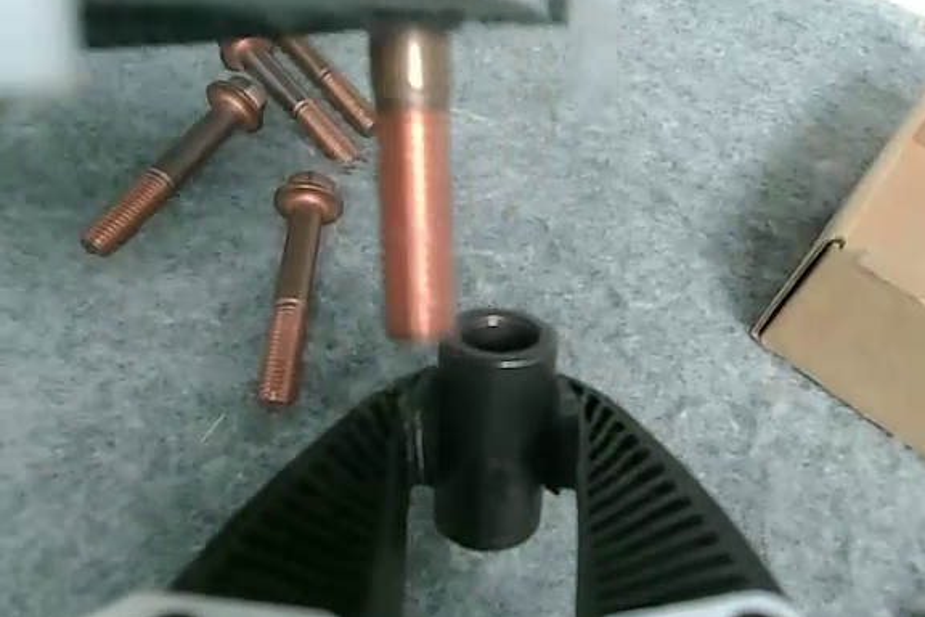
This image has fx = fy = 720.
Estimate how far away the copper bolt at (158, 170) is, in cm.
24.0
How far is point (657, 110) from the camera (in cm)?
30.0
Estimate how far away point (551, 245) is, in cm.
24.1
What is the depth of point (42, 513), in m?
0.16
